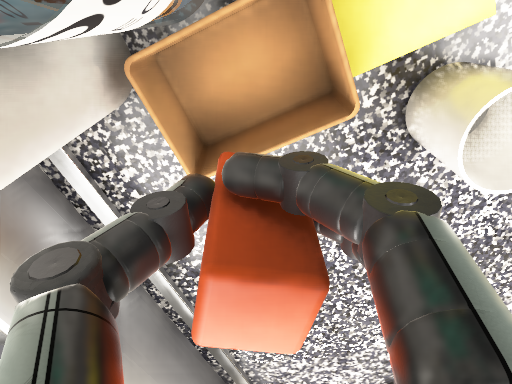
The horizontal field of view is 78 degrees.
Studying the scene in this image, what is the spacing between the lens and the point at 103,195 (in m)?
0.334

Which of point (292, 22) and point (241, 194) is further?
point (292, 22)

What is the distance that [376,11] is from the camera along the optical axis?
23.5 cm

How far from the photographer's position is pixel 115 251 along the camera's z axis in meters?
0.086

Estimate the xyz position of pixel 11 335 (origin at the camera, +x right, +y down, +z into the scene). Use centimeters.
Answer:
(-4.9, 2.9, 6.4)

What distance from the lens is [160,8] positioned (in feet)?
0.493

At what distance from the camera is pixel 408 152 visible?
0.323 metres

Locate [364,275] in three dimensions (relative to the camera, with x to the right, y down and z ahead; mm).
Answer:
(139, 107, 406)

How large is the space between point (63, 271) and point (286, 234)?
62mm

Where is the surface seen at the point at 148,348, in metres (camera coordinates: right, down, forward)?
(-0.126, 0.184, 0.372)

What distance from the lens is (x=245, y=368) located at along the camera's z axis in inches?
19.65

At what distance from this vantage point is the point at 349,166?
12.99 inches

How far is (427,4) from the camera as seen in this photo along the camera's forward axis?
233 millimetres

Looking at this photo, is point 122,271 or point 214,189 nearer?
point 122,271

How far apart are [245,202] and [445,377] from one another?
80 millimetres

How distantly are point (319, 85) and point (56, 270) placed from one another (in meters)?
0.261

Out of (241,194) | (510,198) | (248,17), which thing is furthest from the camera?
(510,198)

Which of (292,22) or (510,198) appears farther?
(510,198)

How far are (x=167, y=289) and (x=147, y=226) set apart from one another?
33.0cm

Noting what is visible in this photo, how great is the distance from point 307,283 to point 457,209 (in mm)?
345

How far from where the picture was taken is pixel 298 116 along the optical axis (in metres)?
0.270

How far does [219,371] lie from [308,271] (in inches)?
19.41

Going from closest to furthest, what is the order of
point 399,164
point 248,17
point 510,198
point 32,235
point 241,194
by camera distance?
1. point 241,194
2. point 248,17
3. point 32,235
4. point 399,164
5. point 510,198
